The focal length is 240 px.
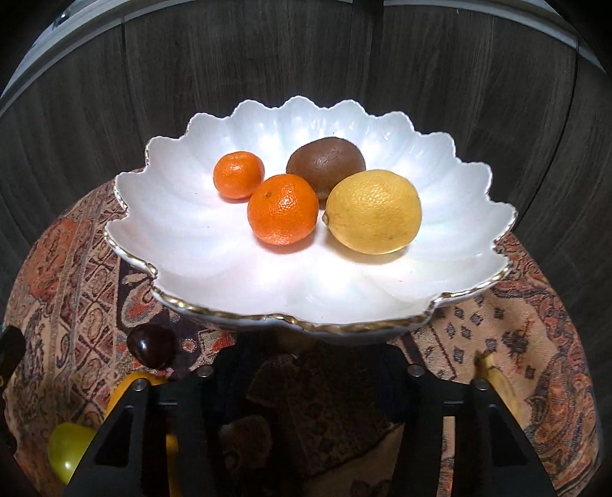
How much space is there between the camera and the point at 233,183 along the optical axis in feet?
0.580

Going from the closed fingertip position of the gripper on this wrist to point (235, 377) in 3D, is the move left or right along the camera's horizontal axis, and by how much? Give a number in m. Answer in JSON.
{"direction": "left", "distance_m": 0.030}

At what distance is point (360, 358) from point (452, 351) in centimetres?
5.9

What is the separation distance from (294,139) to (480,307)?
0.243 meters

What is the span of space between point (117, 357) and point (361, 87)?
21.98 inches

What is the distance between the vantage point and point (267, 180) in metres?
0.144

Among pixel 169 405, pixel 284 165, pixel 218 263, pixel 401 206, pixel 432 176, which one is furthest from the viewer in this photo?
pixel 284 165

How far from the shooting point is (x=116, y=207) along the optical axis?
0.201 m

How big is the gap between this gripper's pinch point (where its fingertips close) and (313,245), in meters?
0.059

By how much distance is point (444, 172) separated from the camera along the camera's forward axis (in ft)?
0.577

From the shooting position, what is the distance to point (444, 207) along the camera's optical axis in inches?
6.50

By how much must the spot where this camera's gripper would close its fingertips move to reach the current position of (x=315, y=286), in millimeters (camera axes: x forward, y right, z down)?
(15, 3, -22)

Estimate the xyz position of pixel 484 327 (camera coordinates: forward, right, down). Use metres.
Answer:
(0.126, 0.120, 0.045)

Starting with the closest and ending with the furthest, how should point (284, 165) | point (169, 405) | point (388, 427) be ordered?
point (169, 405) → point (388, 427) → point (284, 165)

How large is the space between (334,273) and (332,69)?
419 mm

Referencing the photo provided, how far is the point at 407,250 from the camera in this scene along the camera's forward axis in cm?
15.7

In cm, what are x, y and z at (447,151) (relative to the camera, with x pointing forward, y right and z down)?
(17.7, 12.9, -10.5)

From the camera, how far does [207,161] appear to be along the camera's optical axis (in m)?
0.197

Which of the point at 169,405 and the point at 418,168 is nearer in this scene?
the point at 169,405

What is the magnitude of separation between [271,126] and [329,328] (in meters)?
0.246

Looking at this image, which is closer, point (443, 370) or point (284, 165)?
point (443, 370)

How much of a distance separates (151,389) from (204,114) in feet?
0.800

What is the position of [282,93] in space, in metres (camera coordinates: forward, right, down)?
(0.345, -0.048, -0.305)

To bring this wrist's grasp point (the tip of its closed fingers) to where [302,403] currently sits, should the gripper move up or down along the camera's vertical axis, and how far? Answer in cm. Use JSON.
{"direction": "down", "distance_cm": 3.4}

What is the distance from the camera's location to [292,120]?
0.777ft

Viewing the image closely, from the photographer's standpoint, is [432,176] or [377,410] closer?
[377,410]

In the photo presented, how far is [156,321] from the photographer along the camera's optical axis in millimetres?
127
